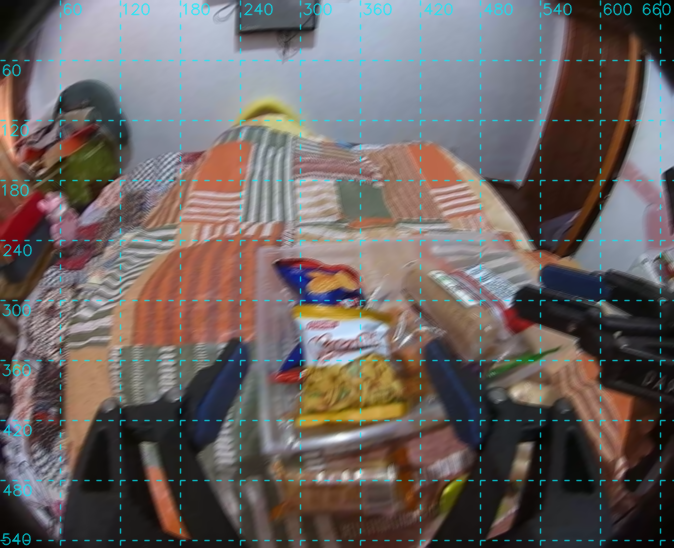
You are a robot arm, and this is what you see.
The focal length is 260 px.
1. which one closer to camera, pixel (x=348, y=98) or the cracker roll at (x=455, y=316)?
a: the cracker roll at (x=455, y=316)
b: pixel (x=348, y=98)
a: the cracker roll at (x=455, y=316)
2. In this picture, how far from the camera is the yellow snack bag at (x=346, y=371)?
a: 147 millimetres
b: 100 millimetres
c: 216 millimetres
a: 147 millimetres
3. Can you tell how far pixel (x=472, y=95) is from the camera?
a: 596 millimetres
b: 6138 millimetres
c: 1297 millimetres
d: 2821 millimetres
c: 1297 millimetres
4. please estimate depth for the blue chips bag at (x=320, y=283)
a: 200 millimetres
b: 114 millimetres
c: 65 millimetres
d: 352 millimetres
a: 200 millimetres
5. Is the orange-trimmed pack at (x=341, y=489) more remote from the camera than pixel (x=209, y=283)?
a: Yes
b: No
b: No
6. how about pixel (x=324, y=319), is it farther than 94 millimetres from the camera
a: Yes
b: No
a: Yes
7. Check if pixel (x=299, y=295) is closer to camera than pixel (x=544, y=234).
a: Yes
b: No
a: Yes
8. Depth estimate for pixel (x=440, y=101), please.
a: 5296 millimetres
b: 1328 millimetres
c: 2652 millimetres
b: 1328 millimetres
